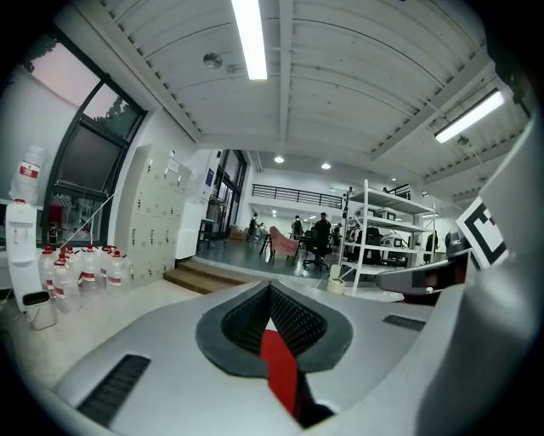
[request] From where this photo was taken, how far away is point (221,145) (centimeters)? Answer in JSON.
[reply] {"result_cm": 231}
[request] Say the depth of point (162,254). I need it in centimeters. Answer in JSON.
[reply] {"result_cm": 150}
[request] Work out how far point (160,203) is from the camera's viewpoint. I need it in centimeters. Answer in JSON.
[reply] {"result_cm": 139}
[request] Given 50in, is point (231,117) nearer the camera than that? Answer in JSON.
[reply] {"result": false}
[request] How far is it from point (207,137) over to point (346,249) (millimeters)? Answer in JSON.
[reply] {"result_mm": 4423}
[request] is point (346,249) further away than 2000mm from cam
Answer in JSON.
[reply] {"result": true}
